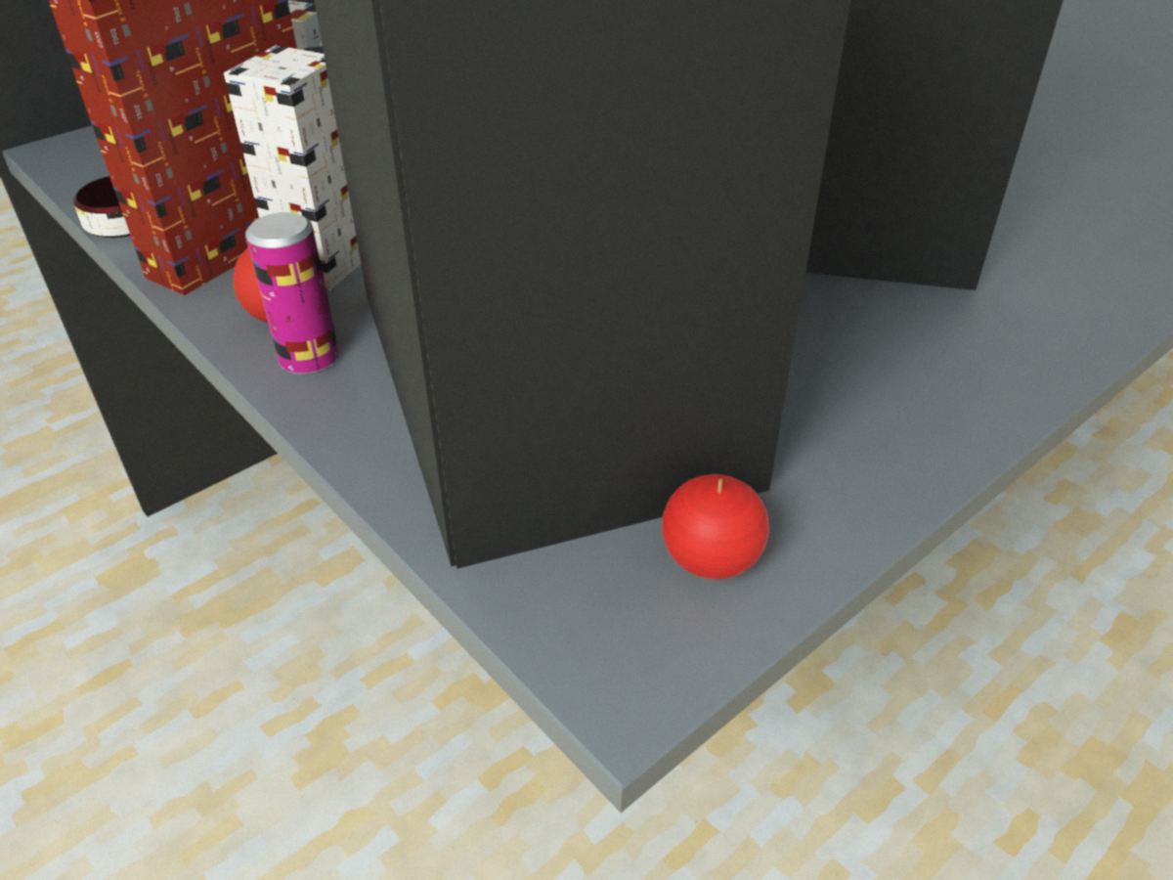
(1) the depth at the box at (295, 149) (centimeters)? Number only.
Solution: 87.6
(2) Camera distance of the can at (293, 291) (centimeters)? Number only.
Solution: 80.9
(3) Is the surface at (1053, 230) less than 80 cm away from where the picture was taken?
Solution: no
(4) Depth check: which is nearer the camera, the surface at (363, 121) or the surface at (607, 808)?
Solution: surface at (363, 121)
